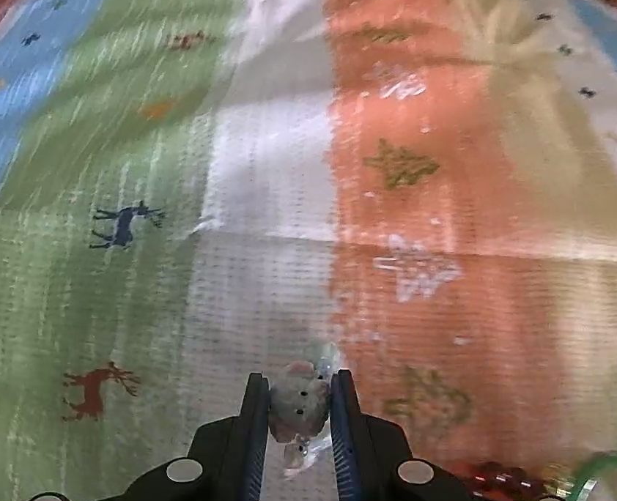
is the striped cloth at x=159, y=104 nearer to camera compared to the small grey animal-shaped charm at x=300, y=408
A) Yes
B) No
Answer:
B)
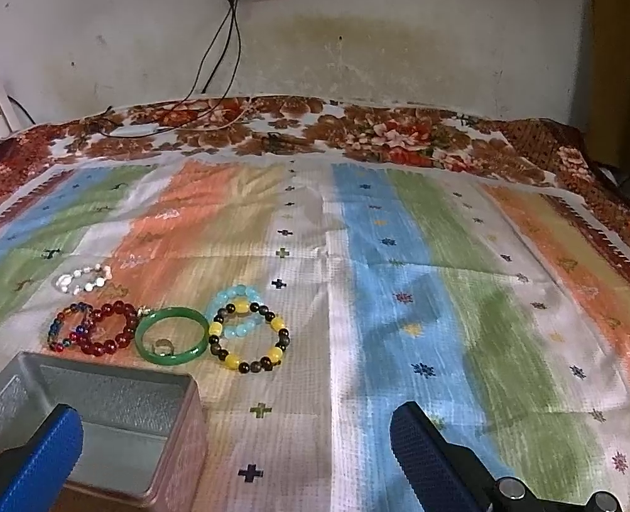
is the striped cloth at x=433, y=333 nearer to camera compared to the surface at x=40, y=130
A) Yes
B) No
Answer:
A)
